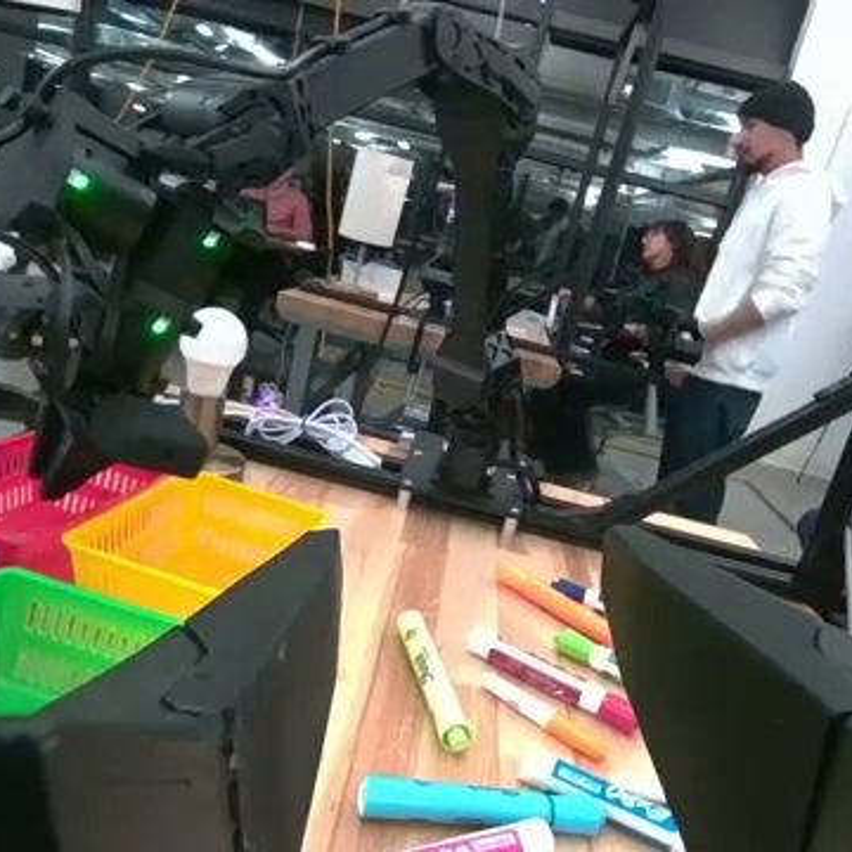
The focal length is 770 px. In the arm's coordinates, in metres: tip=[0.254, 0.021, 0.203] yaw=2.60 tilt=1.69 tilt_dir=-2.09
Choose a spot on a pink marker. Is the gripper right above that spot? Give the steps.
Pink marker: at (507, 659)
Where the gripper would land: below the picture
Gap right in the picture ~ 0.093 m
Gap up in the picture ~ 0.356 m
Picture right, in the arm's axes = (cos(yaw), sin(yaw)) = (cos(2.60), sin(2.60)) = (-0.857, 0.516)
Picture up, in the arm's axes = (-sin(yaw), cos(yaw)) = (-0.516, -0.857)
Move = gap right * picture right + gap up * picture up = 0.093 * (-0.857, 0.516) + 0.356 * (-0.516, -0.857) = (-0.263, -0.257) m
New position = tip + move = (0.254, 0.021) + (-0.263, -0.257) = (-0.009, -0.236) m
Length of the move = sqrt((-0.263)**2 + (-0.257)**2) = 0.368 m
Lined up (within 0.02 m)? 0.368 >= 0.02, so no
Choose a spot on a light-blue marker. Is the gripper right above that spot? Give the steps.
Light-blue marker: at (550, 772)
Where the gripper would land: below the picture
Gap right in the picture ~ 0.102 m
Gap up in the picture ~ 0.243 m
Picture right, in the arm's axes = (cos(yaw), sin(yaw)) = (cos(2.60), sin(2.60)) = (-0.857, 0.516)
Picture up, in the arm's axes = (-sin(yaw), cos(yaw)) = (-0.516, -0.857)
Move = gap right * picture right + gap up * picture up = 0.102 * (-0.857, 0.516) + 0.243 * (-0.516, -0.857) = (-0.213, -0.156) m
New position = tip + move = (0.254, 0.021) + (-0.213, -0.156) = (0.041, -0.135) m
Length of the move = sqrt((-0.213)**2 + (-0.156)**2) = 0.264 m
Lined up (within 0.02 m)? 0.264 >= 0.02, so no
